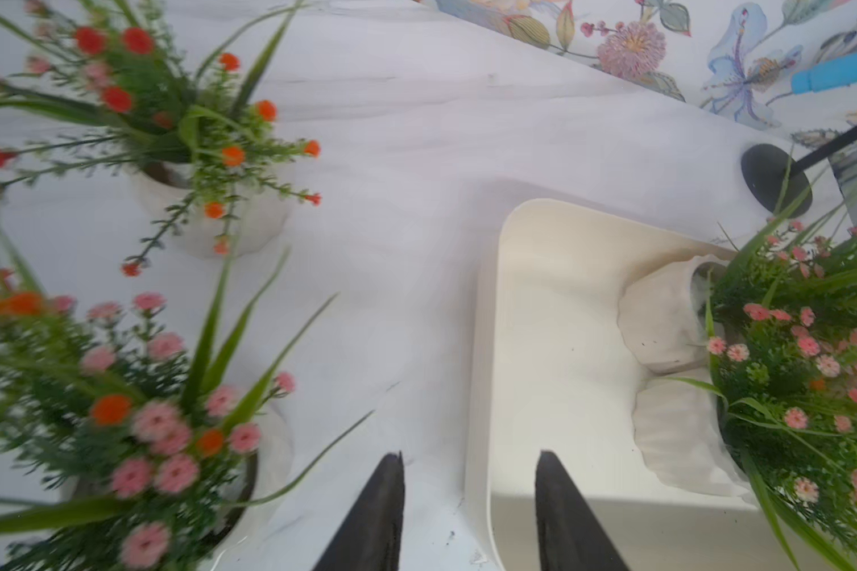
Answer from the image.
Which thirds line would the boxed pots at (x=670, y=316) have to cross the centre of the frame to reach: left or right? left
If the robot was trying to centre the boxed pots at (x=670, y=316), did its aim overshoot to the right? no
